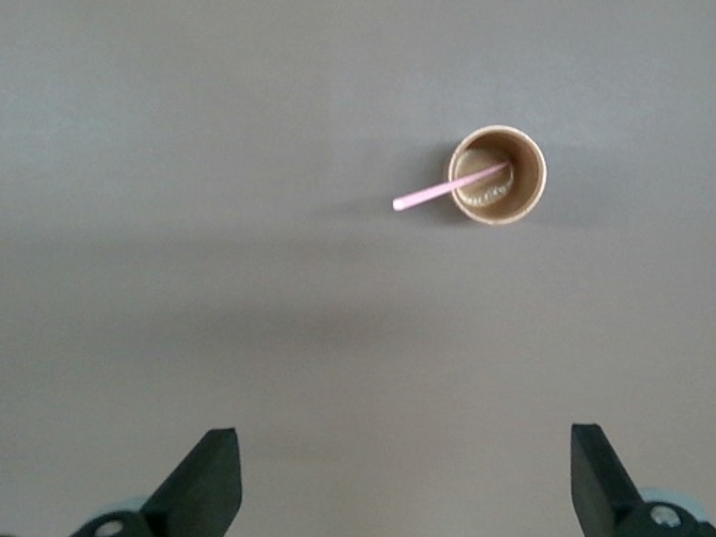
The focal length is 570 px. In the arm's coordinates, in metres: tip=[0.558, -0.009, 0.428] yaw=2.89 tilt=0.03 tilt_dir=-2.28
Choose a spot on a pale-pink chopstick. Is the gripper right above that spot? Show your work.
Pale-pink chopstick: pixel (444, 188)
Going straight down, the gripper lands at: (423, 252)
Gap right in the picture ≈ 0.020 m
Gap up in the picture ≈ 0.067 m
Picture right, in the arm's axes = (cos(yaw), sin(yaw)) = (cos(2.89), sin(2.89)) = (-0.969, 0.249)
Picture up, in the arm's axes = (-sin(yaw), cos(yaw)) = (-0.249, -0.969)
Move = gap right · picture right + gap up · picture up = 0.020 · (-0.969, 0.249) + 0.067 · (-0.249, -0.969) = (-0.036, -0.060) m
New position = tip + move = (0.558, -0.009) + (-0.036, -0.060) = (0.522, -0.069) m
Length of the move = √((-0.036)² + (-0.060)²) = 0.070 m
Lined up (within 0.02 m)? 0.070 ≥ 0.02, so no
